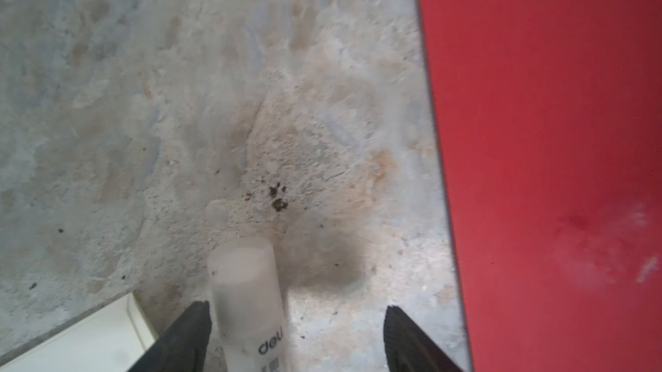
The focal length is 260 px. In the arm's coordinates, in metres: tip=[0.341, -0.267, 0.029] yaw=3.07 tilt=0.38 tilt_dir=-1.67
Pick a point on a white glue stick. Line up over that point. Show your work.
White glue stick: pixel (250, 354)
Where the gripper would land: (292, 283)
Gap right in the picture ≈ -0.015 m
Gap up in the picture ≈ -0.012 m
Picture right, in the arm's axes = (cos(yaw), sin(yaw)) = (cos(3.07), sin(3.07)) = (-0.997, 0.072)
Picture up, in the arm's axes = (-sin(yaw), cos(yaw)) = (-0.072, -0.997)
Move = gap right × picture right + gap up × picture up = -0.015 × (-0.997, 0.072) + (-0.012) × (-0.072, -0.997) = (0.016, 0.011) m
New position = tip + move = (0.341, -0.267) + (0.016, 0.011) = (0.357, -0.256) m
Length of the move = √(0.016² + 0.011²) = 0.019 m
Lined up already (within 0.02 m)? 0.019 < 0.02, so yes
